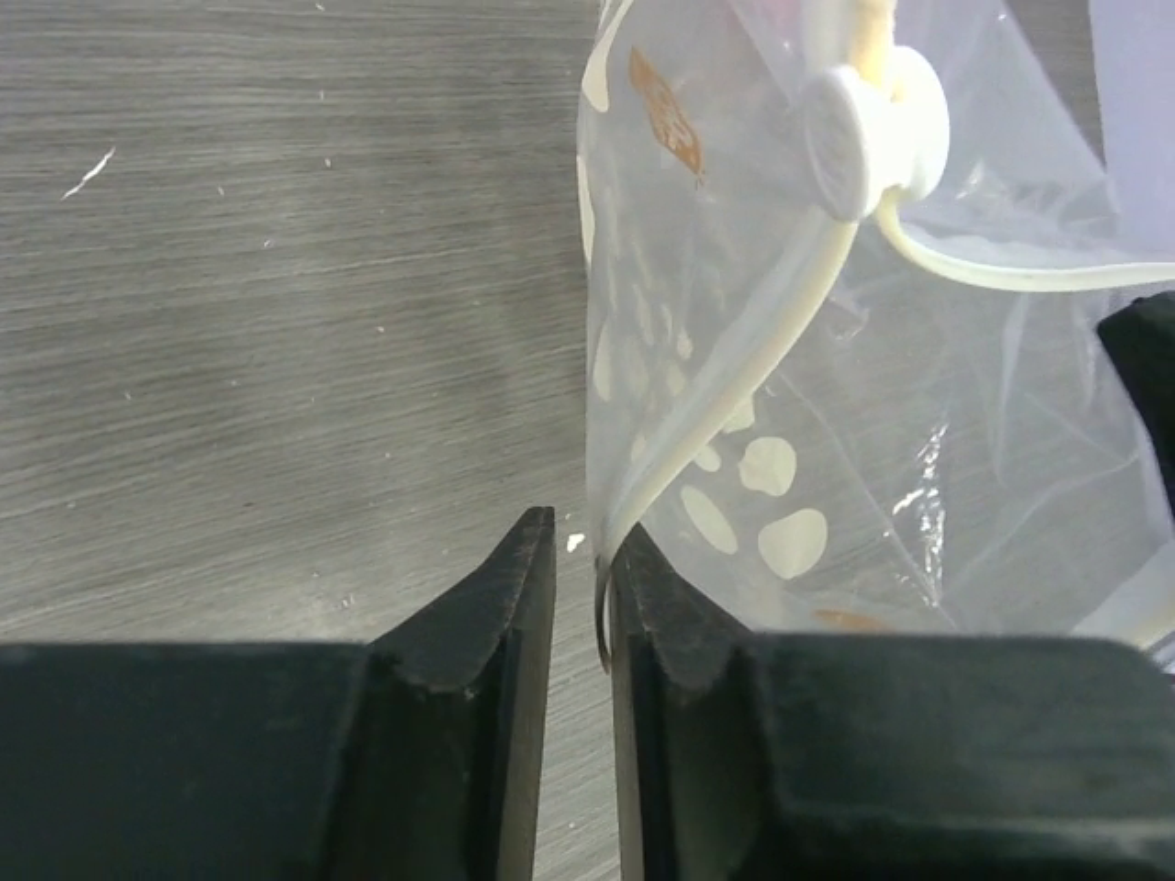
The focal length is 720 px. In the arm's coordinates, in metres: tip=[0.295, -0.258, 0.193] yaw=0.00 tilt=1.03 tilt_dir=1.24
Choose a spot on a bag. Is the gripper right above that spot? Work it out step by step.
Bag: pixel (863, 417)
Spot straight below the gripper: (384, 504)
Error right in the image ~ 0.279 m
Error up in the image ~ 0.052 m
Image right, in the arm's axes = (cos(yaw), sin(yaw)) = (cos(0.00), sin(0.00)) = (1.000, 0.000)
Image up, in the arm's axes = (-sin(yaw), cos(yaw)) = (0.000, 1.000)
Move = error right * image right + error up * image up = 0.279 * (1.000, 0.000) + 0.052 * (0.000, 1.000) = (0.279, 0.052) m
Goal = tip + move = (0.295, -0.258) + (0.279, 0.052) = (0.574, -0.206) m
Distance to move = sqrt(0.279**2 + 0.052**2) = 0.284 m
Lined up (within 0.02 m)? 0.284 >= 0.02, so no
